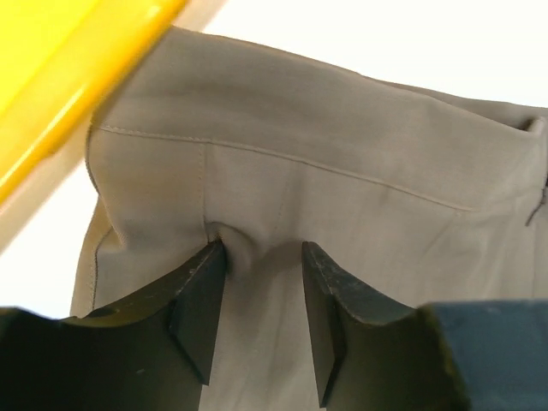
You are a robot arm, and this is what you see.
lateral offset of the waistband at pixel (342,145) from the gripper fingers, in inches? right by 1.4 inches
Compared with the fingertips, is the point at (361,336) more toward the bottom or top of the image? bottom
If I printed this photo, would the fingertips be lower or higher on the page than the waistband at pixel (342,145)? lower
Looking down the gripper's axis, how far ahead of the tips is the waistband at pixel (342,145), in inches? 1.3 inches
